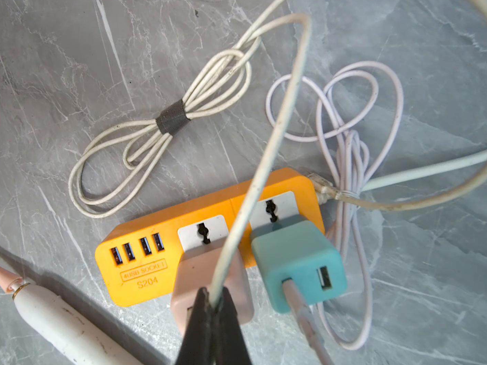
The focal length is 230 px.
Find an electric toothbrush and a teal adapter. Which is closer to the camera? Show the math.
Electric toothbrush: at (62, 326), depth ≈ 18.0 cm
Teal adapter: at (297, 263), depth ≈ 11.7 cm
Compare the depths: 11.7 < 18.0
Closer to the camera: teal adapter
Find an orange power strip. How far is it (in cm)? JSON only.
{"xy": [148, 269], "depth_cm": 16.4}
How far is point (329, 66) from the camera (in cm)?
21.1
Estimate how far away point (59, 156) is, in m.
0.225
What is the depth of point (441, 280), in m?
0.175
